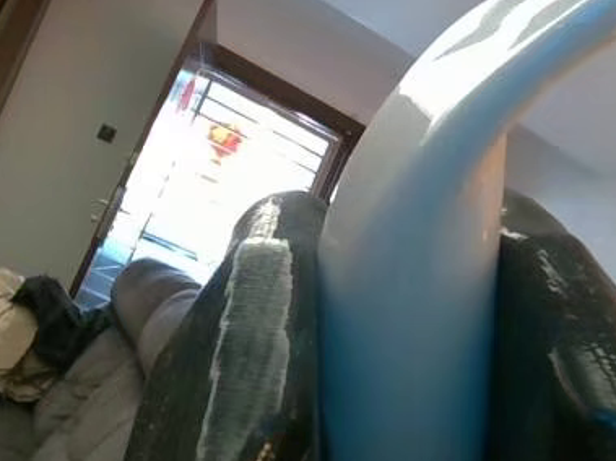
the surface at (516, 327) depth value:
6.7 centimetres
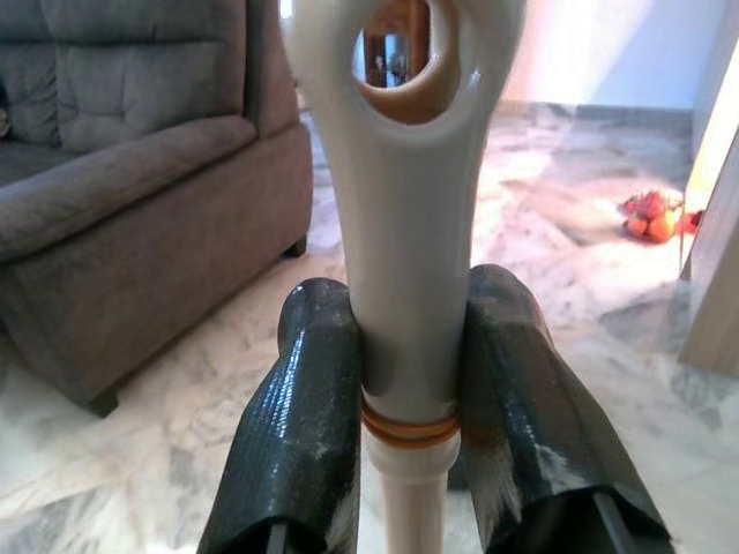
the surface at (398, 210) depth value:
6.7 centimetres
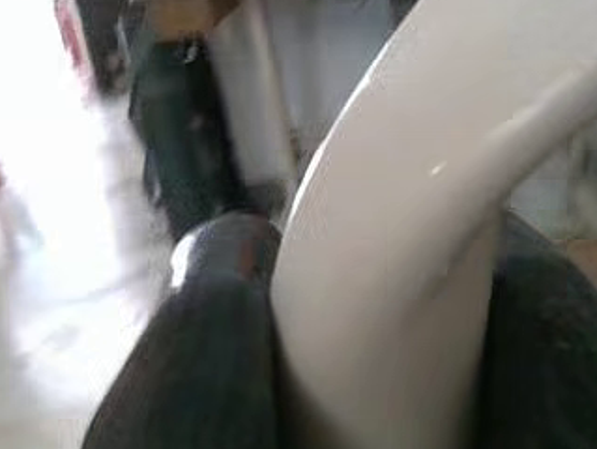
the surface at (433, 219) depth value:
5.9 centimetres
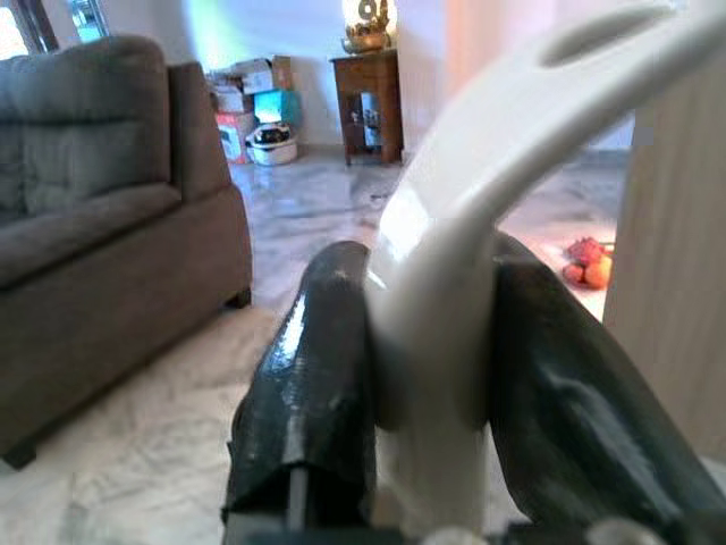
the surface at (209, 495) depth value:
100.2 centimetres
